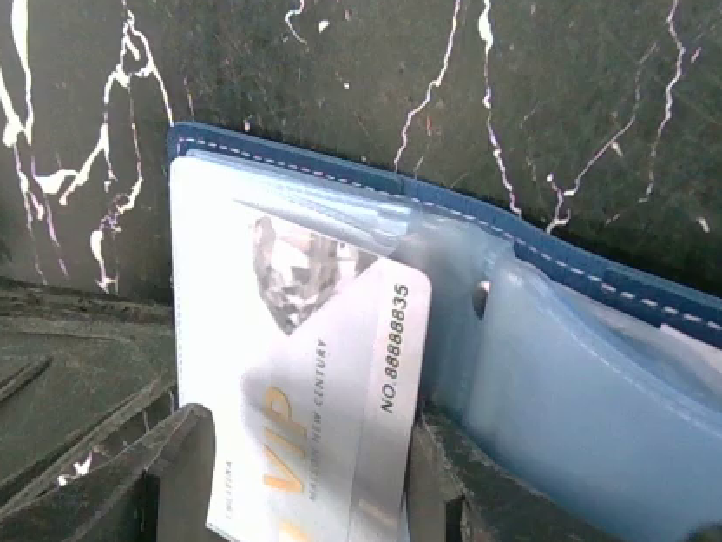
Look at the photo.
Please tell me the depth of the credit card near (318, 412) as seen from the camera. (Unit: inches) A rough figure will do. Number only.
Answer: 6
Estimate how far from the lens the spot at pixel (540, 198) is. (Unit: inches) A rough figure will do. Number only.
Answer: 5
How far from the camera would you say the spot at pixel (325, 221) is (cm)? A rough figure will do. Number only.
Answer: 13
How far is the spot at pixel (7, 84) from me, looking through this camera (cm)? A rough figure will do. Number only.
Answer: 21
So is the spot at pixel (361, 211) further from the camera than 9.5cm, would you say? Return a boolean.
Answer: true
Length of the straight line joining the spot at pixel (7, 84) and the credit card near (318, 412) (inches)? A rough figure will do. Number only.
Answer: 5
